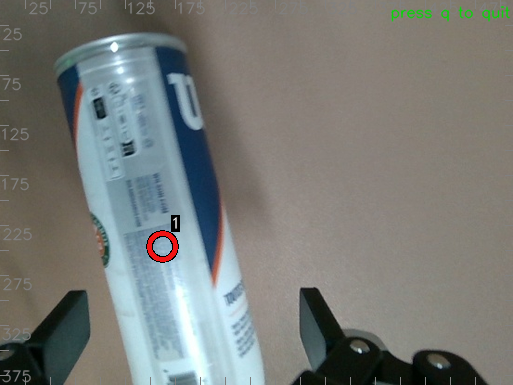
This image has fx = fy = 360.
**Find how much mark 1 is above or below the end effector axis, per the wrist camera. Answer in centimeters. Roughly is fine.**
2 centimetres up

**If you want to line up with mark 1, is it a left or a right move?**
left

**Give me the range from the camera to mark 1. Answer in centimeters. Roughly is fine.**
approximately 17 centimetres

